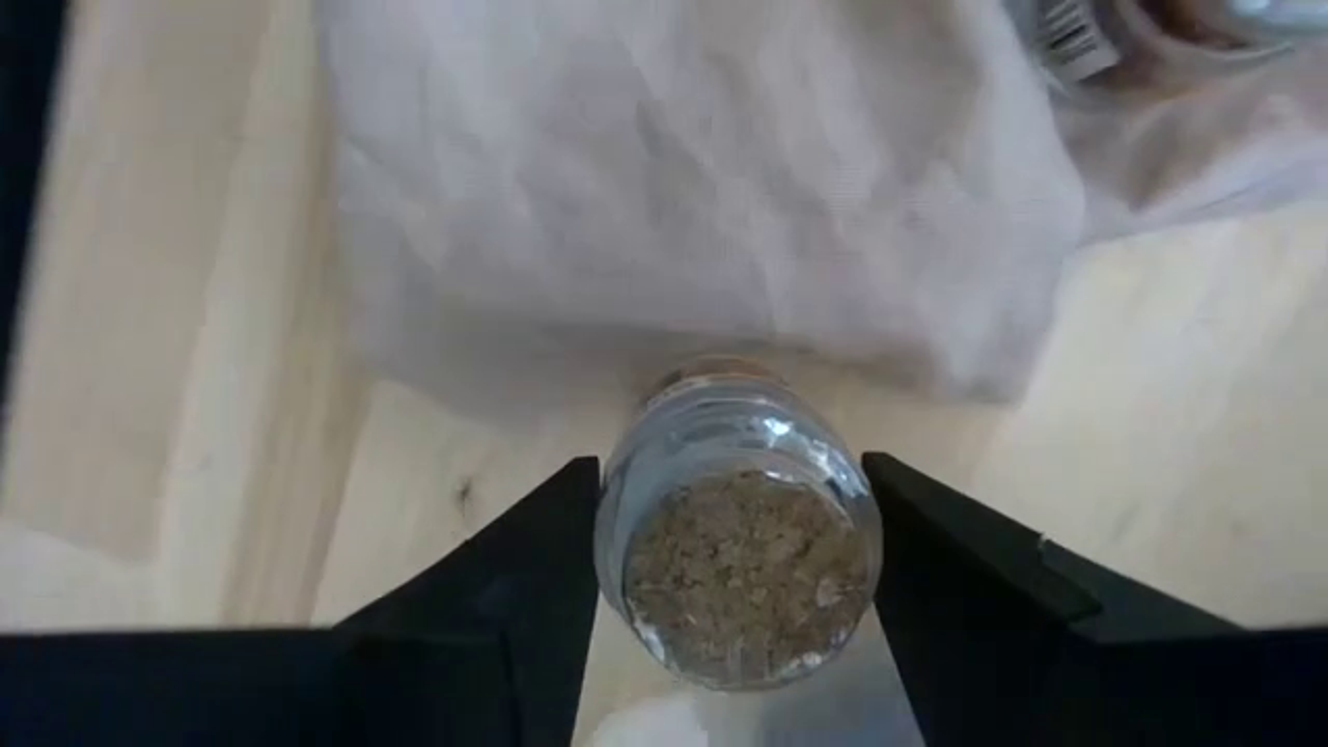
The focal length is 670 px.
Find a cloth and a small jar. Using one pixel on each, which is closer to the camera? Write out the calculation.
Cloth: at (656, 179), depth ≈ 12.0 cm
Small jar: at (727, 424), depth ≈ 8.7 cm
Compare the depths: 8.7 < 12.0
Closer: small jar
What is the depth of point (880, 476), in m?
0.094
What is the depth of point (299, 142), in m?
0.156
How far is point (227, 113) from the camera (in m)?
0.156
